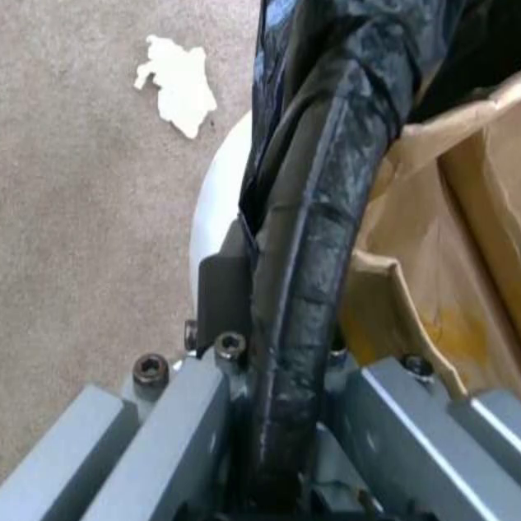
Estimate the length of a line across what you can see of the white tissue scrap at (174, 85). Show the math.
Physical size ~ 10.4 cm
Edge pixels: (138, 74), (214, 98)
Apparent size = sqrt((214 - 138)**2 + (98 - 74)**2) = 80 px
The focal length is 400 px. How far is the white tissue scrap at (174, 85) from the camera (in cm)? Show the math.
Depth = focal length * physical size / apparent size = 400 * 10.4 / 80 = 52.0 cm
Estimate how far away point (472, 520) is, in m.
0.06
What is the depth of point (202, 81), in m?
0.55
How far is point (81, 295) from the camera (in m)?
0.43
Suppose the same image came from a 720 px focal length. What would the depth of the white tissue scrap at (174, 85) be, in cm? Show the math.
Depth = focal length * physical size / apparent size = 720 * 10.4 / 80 = 93.6 cm
